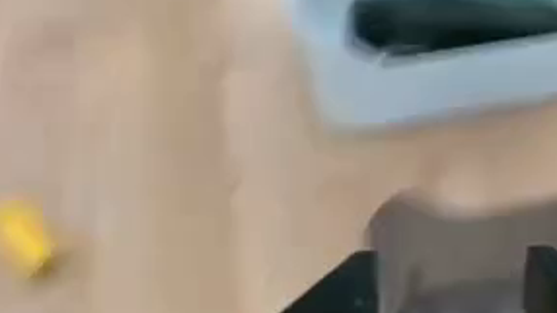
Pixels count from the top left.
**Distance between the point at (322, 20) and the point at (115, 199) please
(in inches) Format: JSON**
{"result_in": 6.9}

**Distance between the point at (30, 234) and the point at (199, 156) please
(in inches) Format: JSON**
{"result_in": 3.8}

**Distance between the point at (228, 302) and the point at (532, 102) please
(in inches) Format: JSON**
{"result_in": 8.6}

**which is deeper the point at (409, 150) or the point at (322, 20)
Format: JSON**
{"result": "point at (322, 20)"}

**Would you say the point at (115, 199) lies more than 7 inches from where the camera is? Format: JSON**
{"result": true}

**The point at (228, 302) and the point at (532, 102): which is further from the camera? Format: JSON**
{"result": "point at (532, 102)"}

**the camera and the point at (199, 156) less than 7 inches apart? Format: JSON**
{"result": false}

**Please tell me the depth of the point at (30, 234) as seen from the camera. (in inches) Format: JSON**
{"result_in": 13.5}

